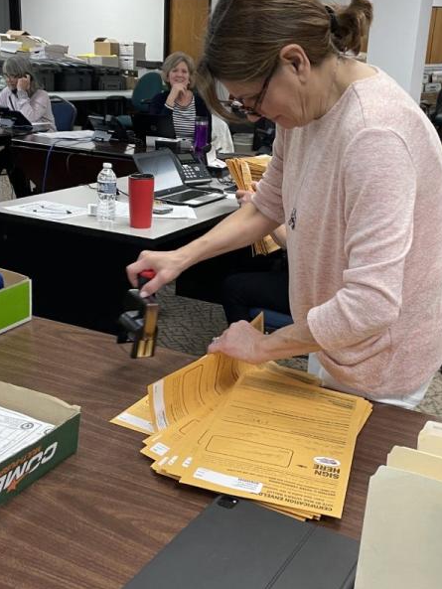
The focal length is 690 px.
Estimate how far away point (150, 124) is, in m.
4.172
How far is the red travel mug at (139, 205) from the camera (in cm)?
248.4
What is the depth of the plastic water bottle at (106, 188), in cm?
255.5
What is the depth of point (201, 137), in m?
3.801
